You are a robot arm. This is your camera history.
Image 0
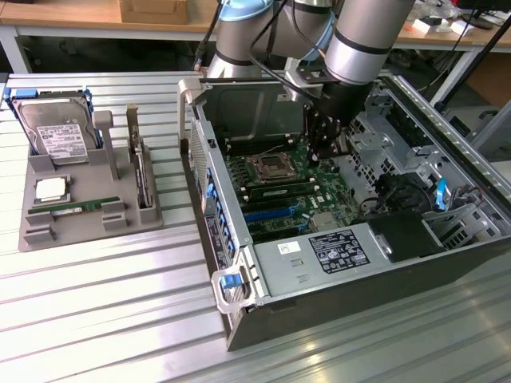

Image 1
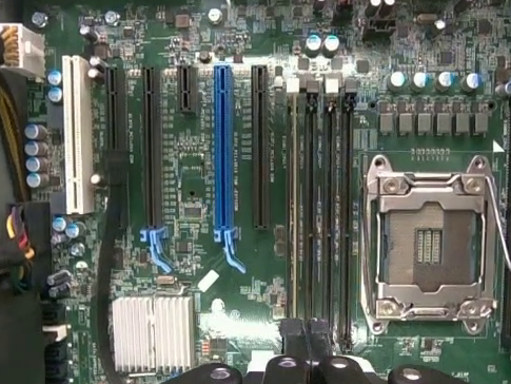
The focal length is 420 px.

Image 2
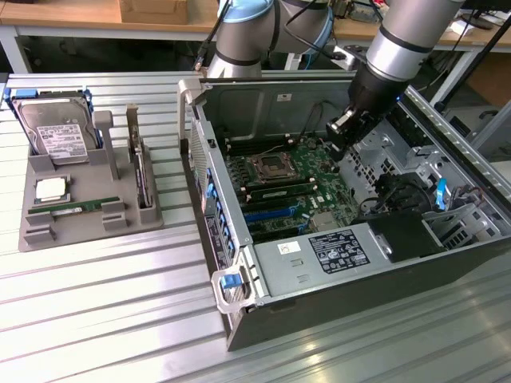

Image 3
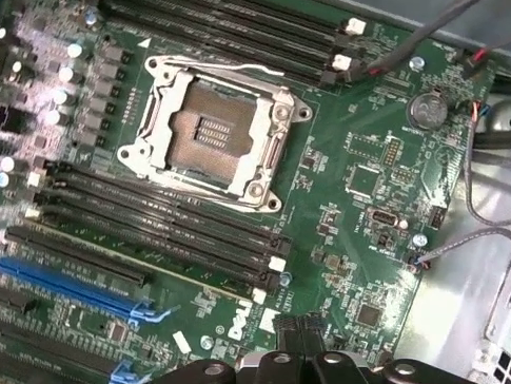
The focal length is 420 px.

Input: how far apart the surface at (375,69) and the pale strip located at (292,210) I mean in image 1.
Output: They're about 9.3 centimeters apart.
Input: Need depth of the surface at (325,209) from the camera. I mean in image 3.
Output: About 24.5 centimeters.
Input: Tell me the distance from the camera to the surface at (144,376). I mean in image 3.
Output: The surface at (144,376) sits about 24.8 centimeters away.
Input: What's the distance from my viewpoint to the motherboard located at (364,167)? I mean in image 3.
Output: It's roughly 24.2 centimeters from the lens.
